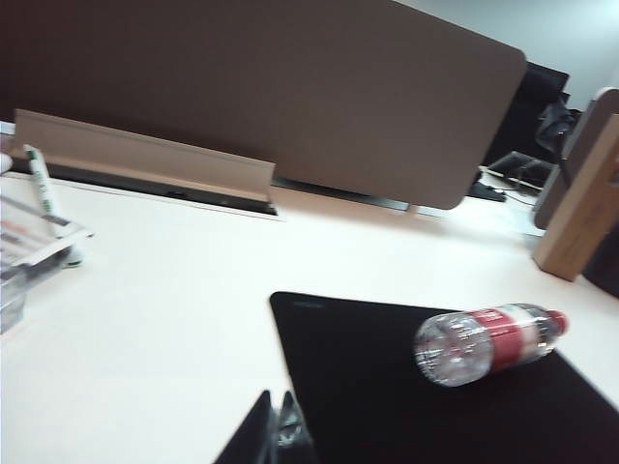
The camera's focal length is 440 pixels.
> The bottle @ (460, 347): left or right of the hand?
With respect to the fingers, the bottle @ (460, 347) is located on the right.
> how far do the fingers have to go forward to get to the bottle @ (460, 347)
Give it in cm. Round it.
Along where the gripper points, the separation between its tips and the bottle @ (460, 347) is 23 centimeters.
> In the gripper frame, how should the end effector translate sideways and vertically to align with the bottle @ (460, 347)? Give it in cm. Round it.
The alignment correction needed for the bottle @ (460, 347) in gripper coordinates is 13 centimeters to the right and 20 centimeters down.
